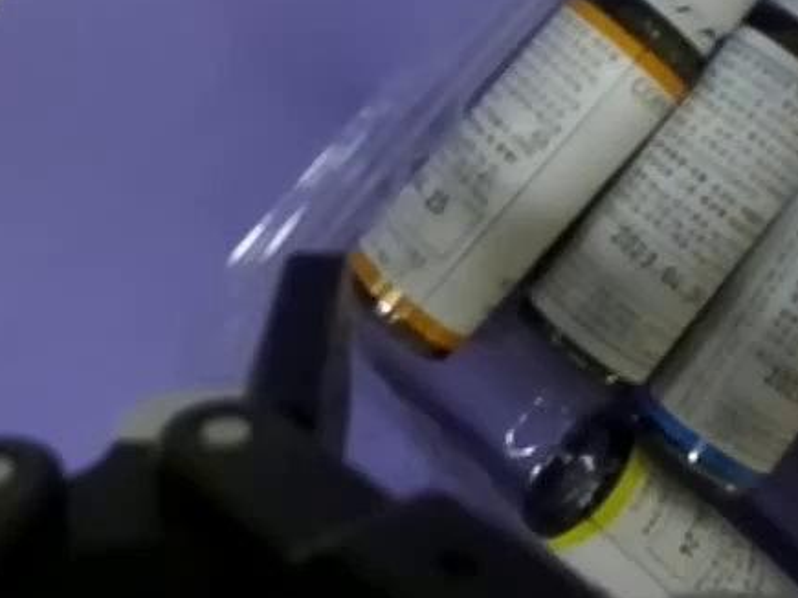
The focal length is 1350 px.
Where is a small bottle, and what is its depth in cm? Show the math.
Pixel: (600, 74)
Endpoints: (493, 81), (605, 180)
Span in the image = √((605 - 493)² + (180 - 81)²) = 149 px
Real span ≈ 2.3 cm
Depth = focal length × real span / span in the image = 1350 × 2.3 / 149 = 20.8 cm
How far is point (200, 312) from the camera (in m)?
0.232
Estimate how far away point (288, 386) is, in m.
0.126
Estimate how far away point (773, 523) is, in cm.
23.6
